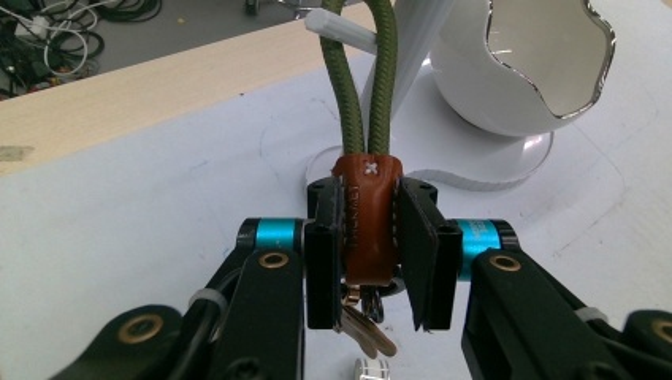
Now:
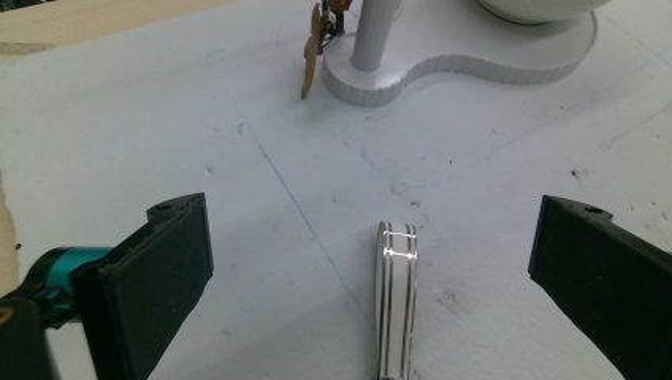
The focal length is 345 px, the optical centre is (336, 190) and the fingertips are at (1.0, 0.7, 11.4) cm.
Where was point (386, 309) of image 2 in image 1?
out of view
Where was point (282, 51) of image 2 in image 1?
[265, 161]
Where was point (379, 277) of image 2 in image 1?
out of view
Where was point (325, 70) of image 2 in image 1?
[305, 184]
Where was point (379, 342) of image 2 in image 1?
out of view
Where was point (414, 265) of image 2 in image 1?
out of view
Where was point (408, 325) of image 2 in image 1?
out of view
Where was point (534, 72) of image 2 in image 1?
[498, 184]
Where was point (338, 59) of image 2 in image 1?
[321, 171]
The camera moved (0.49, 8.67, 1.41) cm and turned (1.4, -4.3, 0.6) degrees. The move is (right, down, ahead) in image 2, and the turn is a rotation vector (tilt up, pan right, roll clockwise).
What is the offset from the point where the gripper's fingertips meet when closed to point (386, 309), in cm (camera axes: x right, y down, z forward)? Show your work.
In image 1: out of view, so can't triangulate
Depth ≈ 15.9 cm
Right of the camera = (x - centre x) × depth / focal length = (386 - 336) × 15.9 / 345 = 2.3 cm
Down from the camera = (y - centre y) × depth / focal length = (309 - 190) × 15.9 / 345 = 5.5 cm
Offset = (right, down, depth) - fingertips = (2.3, 5.5, 15.9) - (1.0, 0.7, 11.4) = (1.3, 4.8, 4.5) cm
Between the fingers? no
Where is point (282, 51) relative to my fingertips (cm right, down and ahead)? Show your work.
In image 1: (265, 161)
Lens distortion: small
With the camera's turn undone = (265, 161) rotated by (-1.4, 4.3, -0.6) degrees = (291, 170)
Parallax in y = 170 - 51 = 119 px
Pixels from centre = 170 - 190 = -20 px
Depth = (focal length × move down - pixels from centre × move ahead) / parallax = (345 × 8.67 - (-20) × 1.41) / 119 = (2991.15 - (-28.2)) / 119 = 3019.35 / 119 = 25.4 cm
Right of the camera = (x - centre x) × depth / focal length = (282 - 336) × 25.4 / 345 = -4.0 cm
Down from the camera = (y - centre y) × depth / focal length = (51 - 190) × 25.4 / 345 = -10.2 cm
Offset = (right, down, depth) - fingertips = (-4.0, -10.2, 25.4) - (1.0, 0.7, 11.4) = (-5.0, -10.9, 14.0) cm
Between the fingers? no
